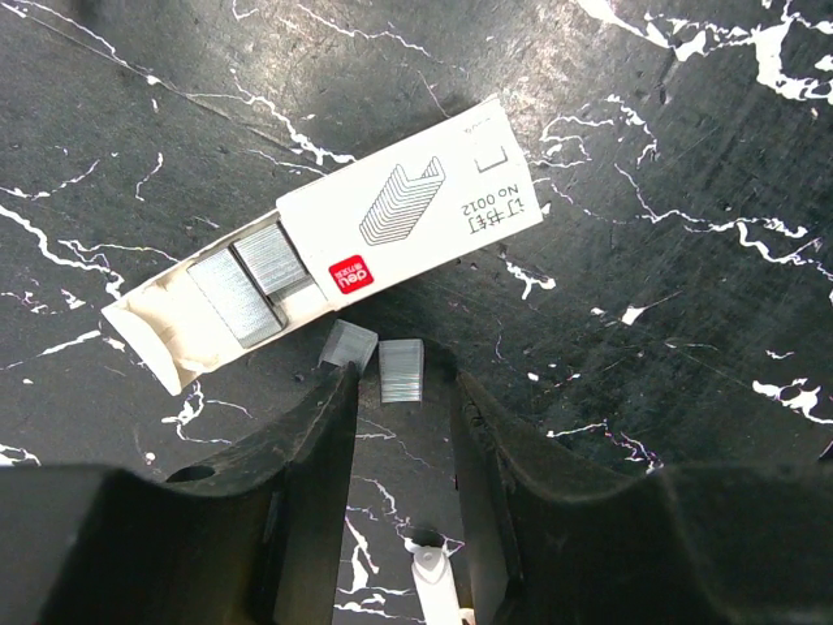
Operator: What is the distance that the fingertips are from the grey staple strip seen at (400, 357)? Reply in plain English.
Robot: The Euclidean distance from the gripper fingertips to the grey staple strip seen at (400, 357) is 0.007 meters.
